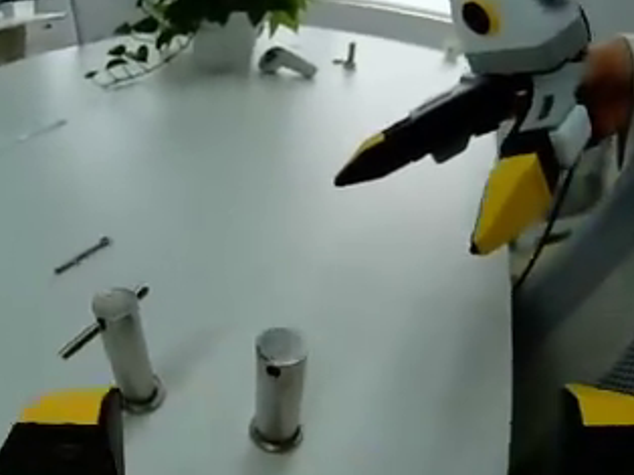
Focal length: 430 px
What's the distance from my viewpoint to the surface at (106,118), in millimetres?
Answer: 529mm
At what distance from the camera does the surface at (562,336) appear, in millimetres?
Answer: 261mm
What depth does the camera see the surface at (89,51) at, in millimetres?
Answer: 980mm
